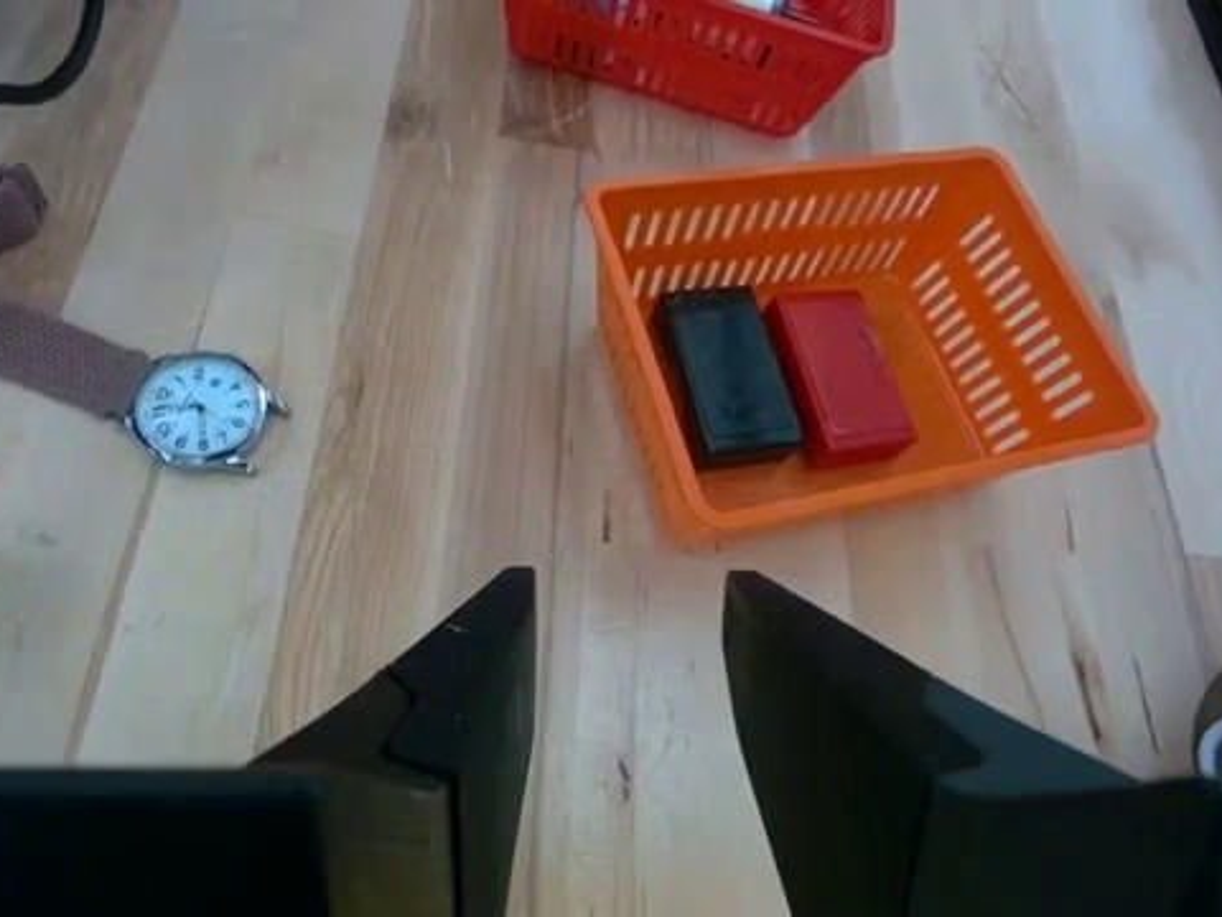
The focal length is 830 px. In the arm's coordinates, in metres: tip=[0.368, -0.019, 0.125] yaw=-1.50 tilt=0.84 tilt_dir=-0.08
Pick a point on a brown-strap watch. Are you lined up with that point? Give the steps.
Brown-strap watch: pixel (197, 406)
Spot straight below the gripper: (507, 749)
Gap right in the image ≈ -0.100 m
Gap up in the image ≈ 0.095 m
Image right, in the arm's axes = (cos(yaw), sin(yaw)) = (cos(-1.50), sin(-1.50)) = (0.071, -0.997)
Image up, in the arm's axes = (-sin(yaw), cos(yaw)) = (0.997, 0.071)
Move = gap right × image right + gap up × image up = -0.100 × (0.071, -0.997) + 0.095 × (0.997, 0.071) = (0.088, 0.106) m
Target = tip + move = (0.368, -0.019) + (0.088, 0.106) = (0.456, 0.087) m
Length of the move = √(0.088² + 0.106²) = 0.138 m
Lined up (within 0.02 m)? 0.138 ≥ 0.02, so no
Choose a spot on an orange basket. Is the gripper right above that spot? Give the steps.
Orange basket: pixel (871, 322)
Spot straight below the gripper: (507, 749)
Gap right in the image ≈ 0.121 m
Gap up in the image ≈ 0.144 m
Image right, in the arm's axes = (cos(yaw), sin(yaw)) = (cos(-1.50), sin(-1.50)) = (0.071, -0.997)
Image up, in the arm's axes = (-sin(yaw), cos(yaw)) = (0.997, 0.071)
Move = gap right × image right + gap up × image up = 0.121 × (0.071, -0.997) + 0.144 × (0.997, 0.071) = (0.152, -0.110) m
Target = tip + move = (0.368, -0.019) + (0.152, -0.110) = (0.520, -0.129) m
Length of the move = √(0.152² + (-0.110)²) = 0.188 m
Lined up (within 0.02 m)? 0.188 ≥ 0.02, so no
